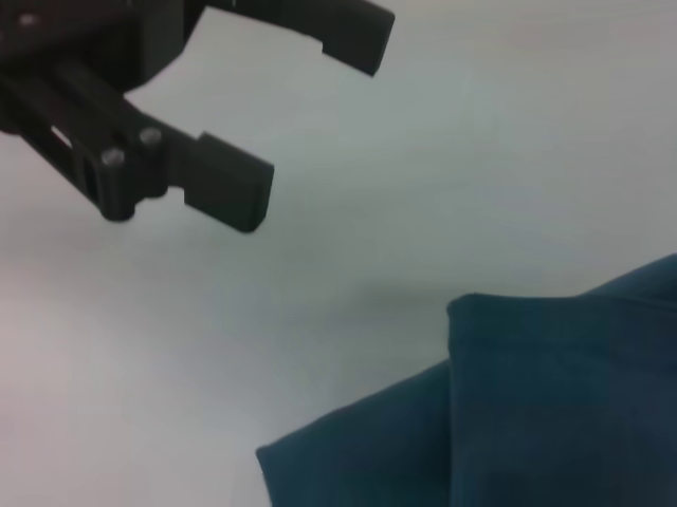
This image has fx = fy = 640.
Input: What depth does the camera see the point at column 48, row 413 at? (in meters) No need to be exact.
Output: 0.28 meters
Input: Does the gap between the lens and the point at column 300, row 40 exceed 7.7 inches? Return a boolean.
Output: true
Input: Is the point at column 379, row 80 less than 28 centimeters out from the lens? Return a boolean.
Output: false
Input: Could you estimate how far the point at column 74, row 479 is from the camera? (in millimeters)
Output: 265 millimeters
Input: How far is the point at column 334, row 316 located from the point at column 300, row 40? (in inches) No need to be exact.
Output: 7 inches
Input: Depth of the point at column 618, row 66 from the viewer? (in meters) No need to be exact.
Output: 0.35 meters
